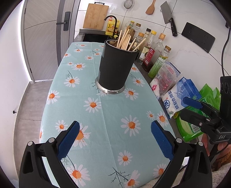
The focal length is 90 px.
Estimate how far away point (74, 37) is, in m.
0.916
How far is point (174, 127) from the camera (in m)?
0.294
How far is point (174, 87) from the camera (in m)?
0.313
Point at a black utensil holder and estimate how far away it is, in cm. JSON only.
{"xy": [114, 66], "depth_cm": 24.7}
